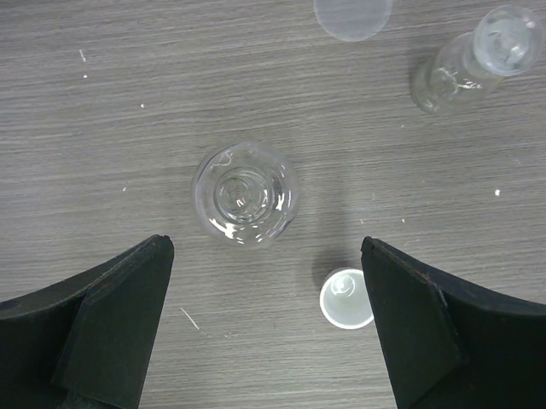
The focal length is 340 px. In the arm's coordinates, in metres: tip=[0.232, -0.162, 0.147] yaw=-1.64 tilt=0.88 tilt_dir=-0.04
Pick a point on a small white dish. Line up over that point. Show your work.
Small white dish: at (344, 300)
Going straight down, the gripper lands at: (271, 232)
Gap right in the picture ≈ 0.056 m
Gap up in the picture ≈ -0.055 m
Picture right, in the arm's axes = (cos(yaw), sin(yaw)) = (cos(-1.64), sin(-1.64)) = (-0.069, -0.998)
Picture up, in the arm's axes = (-sin(yaw), cos(yaw)) = (0.998, -0.069)
Move = gap right × picture right + gap up × picture up = 0.056 × (-0.069, -0.998) + (-0.055) × (0.998, -0.069) = (-0.059, -0.052) m
Goal = tip + move = (0.232, -0.162) + (-0.059, -0.052) = (0.173, -0.214) m
Length of the move = √((-0.059)² + (-0.052)²) = 0.079 m
Lined up before the move (within 0.02 m)? 0.079 ≥ 0.02, so no
